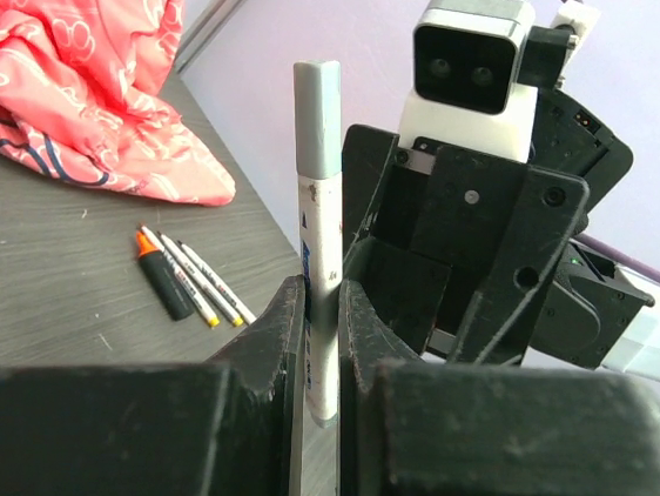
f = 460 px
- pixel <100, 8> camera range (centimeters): 42.3
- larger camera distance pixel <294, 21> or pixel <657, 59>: pixel <294, 21>
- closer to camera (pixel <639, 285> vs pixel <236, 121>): pixel <639, 285>
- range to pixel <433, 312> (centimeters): 20.2
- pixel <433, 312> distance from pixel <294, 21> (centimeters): 67.1
